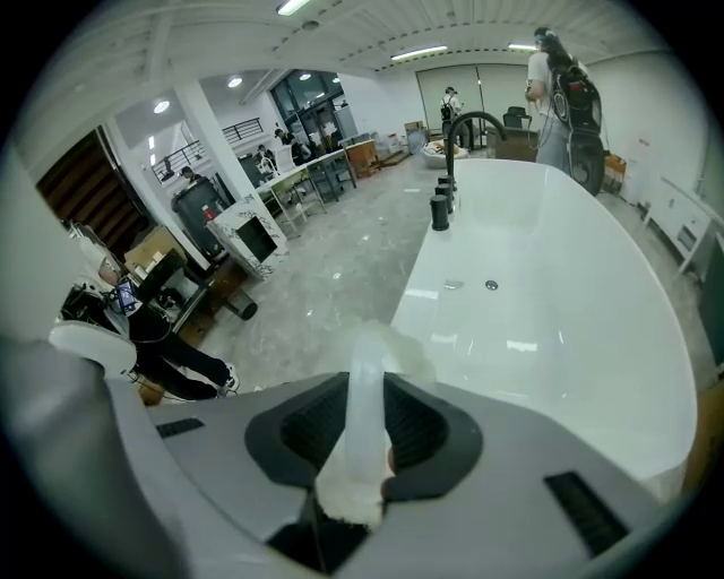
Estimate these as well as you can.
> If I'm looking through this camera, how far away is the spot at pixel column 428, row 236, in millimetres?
The spot at pixel column 428, row 236 lies at roughly 421 mm from the camera.
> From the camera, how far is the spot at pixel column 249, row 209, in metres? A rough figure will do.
The distance between the lens and the spot at pixel column 249, row 209 is 1.41 m.
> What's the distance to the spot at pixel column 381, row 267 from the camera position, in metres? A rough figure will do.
The camera sees the spot at pixel column 381, row 267 at a depth of 1.26 m.
